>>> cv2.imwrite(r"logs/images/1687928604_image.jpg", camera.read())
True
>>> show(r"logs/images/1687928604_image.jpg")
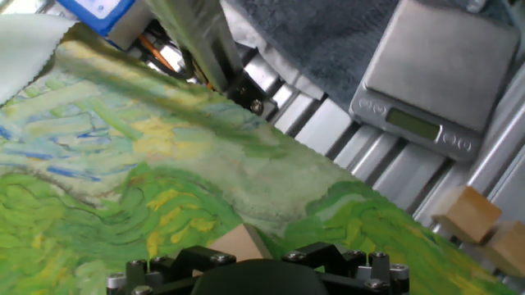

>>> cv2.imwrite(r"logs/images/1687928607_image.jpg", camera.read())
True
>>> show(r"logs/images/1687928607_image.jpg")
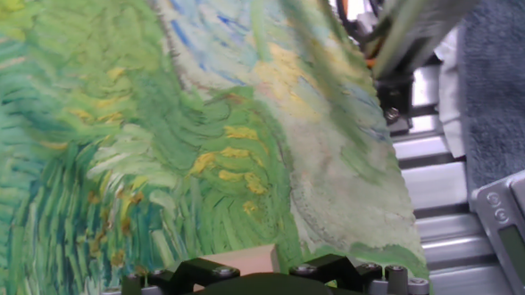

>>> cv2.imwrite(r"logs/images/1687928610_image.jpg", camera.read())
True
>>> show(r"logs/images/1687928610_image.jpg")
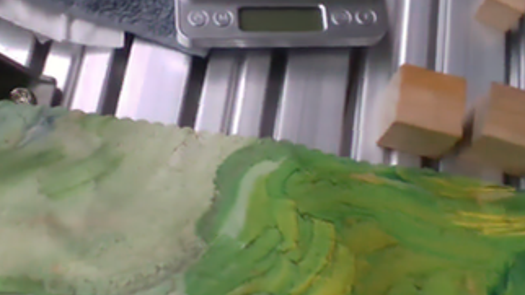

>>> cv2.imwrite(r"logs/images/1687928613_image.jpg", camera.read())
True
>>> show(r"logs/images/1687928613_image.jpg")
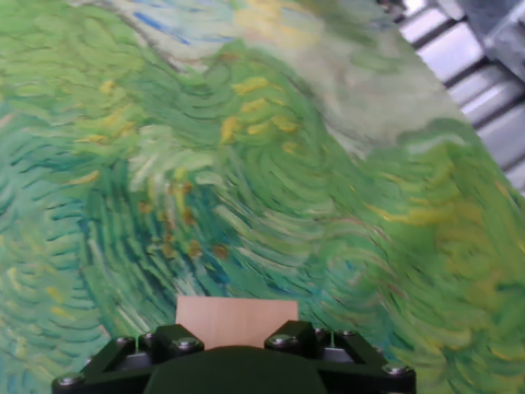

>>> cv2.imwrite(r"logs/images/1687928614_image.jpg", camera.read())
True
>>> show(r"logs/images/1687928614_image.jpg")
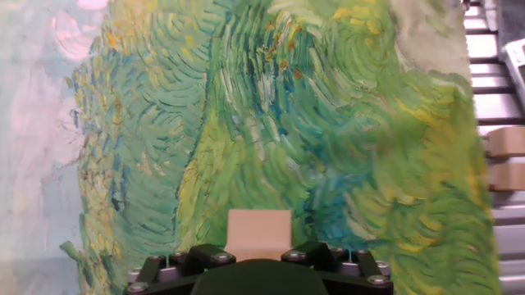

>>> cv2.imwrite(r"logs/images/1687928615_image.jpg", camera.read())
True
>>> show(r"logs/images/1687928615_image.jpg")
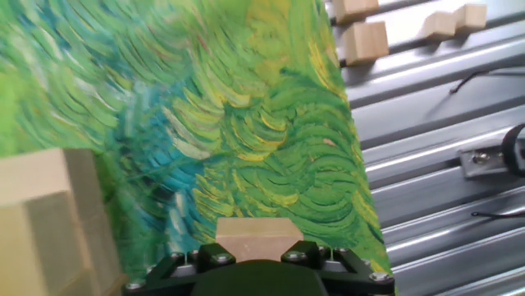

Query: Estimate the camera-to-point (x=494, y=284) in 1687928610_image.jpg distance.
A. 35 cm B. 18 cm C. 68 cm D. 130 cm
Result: A. 35 cm
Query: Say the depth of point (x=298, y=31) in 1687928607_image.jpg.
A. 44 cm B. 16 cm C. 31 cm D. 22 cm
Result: C. 31 cm
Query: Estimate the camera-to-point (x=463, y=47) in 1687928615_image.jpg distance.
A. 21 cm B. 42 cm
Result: B. 42 cm
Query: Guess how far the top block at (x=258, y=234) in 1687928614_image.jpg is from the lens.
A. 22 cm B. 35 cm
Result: B. 35 cm
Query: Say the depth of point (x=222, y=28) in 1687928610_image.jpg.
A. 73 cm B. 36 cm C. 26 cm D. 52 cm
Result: B. 36 cm
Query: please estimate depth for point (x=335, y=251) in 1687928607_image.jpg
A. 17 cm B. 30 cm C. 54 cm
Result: B. 30 cm
